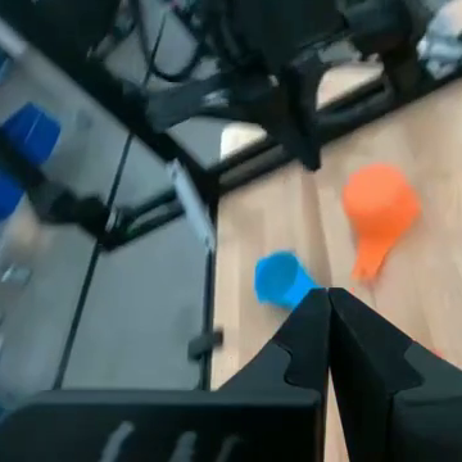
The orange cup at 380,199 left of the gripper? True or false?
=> False.
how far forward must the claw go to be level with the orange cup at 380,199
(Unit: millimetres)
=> Depth-wise, along the approach, the orange cup at 380,199 lies in front of the fingers by 356 mm.
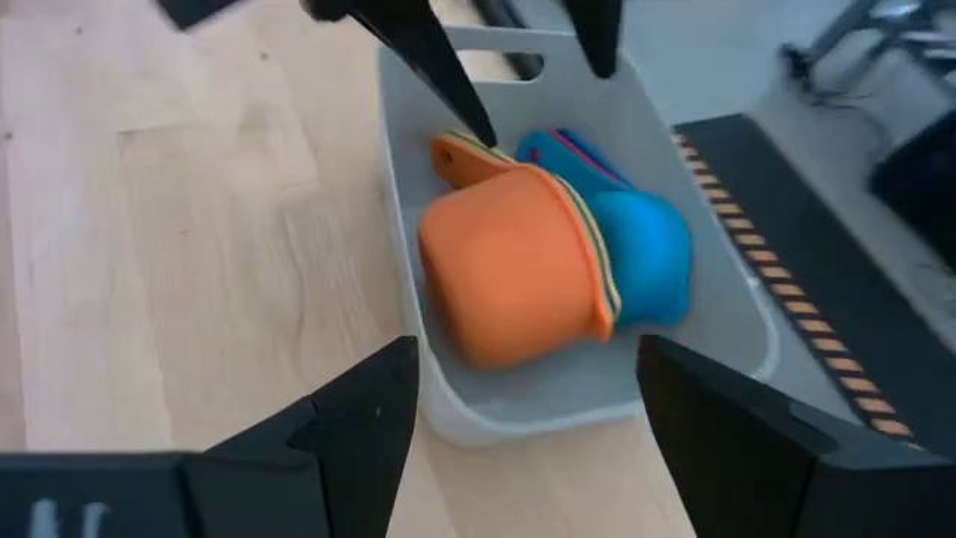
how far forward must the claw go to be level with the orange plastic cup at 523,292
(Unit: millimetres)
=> Depth-wise, along the approach, the orange plastic cup at 523,292 lies in front of the fingers by 83 mm.
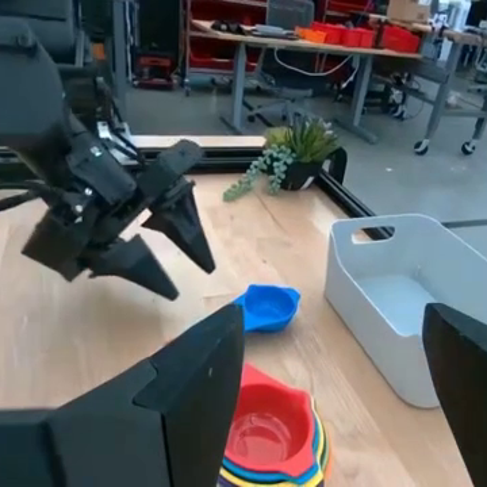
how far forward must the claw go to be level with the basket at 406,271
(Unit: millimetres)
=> Depth-wise, along the approach, the basket at 406,271 lies in front of the fingers by 383 mm.
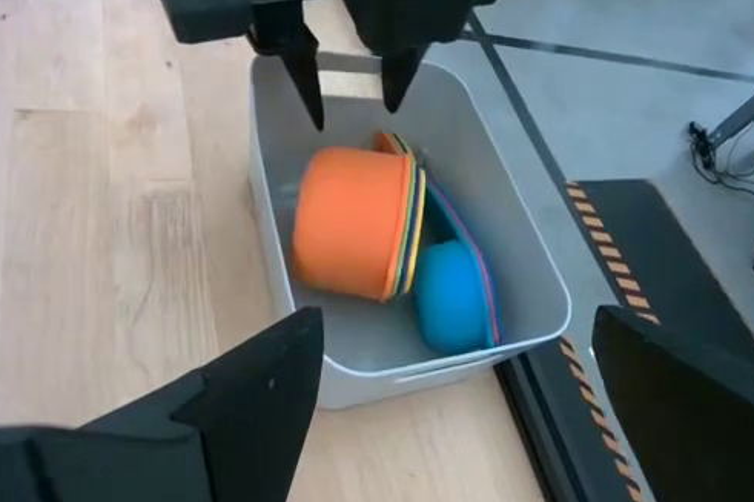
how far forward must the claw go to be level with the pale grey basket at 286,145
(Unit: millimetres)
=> Depth-wise, along the approach, the pale grey basket at 286,145 lies in front of the fingers by 231 mm.
